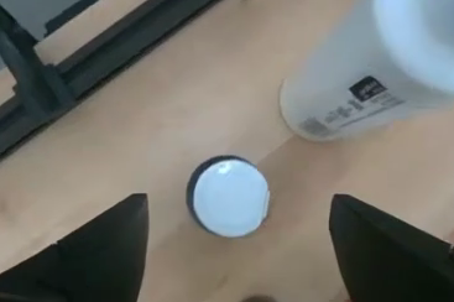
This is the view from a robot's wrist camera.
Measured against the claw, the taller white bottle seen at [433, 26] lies right.
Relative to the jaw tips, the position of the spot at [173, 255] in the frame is lower.
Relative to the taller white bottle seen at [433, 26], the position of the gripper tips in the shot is lower.
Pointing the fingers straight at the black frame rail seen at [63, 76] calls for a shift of 0.095m left and 0.013m up.
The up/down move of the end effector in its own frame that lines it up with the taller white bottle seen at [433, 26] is 0.048m up.
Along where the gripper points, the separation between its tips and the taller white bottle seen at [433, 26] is 0.015m.
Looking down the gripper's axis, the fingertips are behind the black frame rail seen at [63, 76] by 0.127m.
